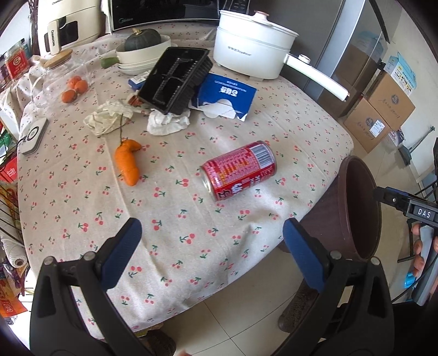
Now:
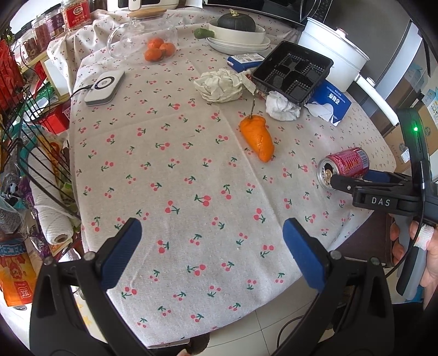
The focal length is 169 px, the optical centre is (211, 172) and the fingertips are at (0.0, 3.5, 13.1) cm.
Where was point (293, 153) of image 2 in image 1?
[171, 169]
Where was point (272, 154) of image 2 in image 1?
[141, 176]
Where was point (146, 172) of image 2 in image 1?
[52, 207]
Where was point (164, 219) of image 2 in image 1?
[62, 243]
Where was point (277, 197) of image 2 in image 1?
[143, 219]
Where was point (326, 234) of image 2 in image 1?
[206, 256]
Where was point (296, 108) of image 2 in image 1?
[180, 117]
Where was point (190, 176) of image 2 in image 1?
[76, 208]
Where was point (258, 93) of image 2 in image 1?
[141, 112]
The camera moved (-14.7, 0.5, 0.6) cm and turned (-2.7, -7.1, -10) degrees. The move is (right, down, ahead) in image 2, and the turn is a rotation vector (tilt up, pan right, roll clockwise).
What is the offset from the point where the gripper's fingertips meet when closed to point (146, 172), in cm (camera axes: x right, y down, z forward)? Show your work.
Same point in image 1: (52, 207)
Lens distortion: too large to triangulate
Estimated depth ≈ 18.8 cm
Right of the camera ≈ -7.7 cm
Down from the camera ≈ 0.0 cm
From the fingertips = (right, down, depth) - fingertips = (-7.7, 0.0, 18.8) - (0.0, 3.5, 13.1) = (-7.7, -3.5, 5.7) cm
Is that point where the fingertips would close? no
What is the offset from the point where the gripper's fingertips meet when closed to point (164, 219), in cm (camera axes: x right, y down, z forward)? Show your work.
Same point in image 1: (62, 243)
Lens distortion: too large to triangulate
Estimated depth ≈ 16.7 cm
Right of the camera ≈ -4.9 cm
Down from the camera ≈ 4.9 cm
From the fingertips = (right, down, depth) - fingertips = (-4.9, 4.9, 16.7) - (0.0, 3.5, 13.1) = (-4.9, 1.4, 3.6) cm
Is that point where the fingertips would close? no
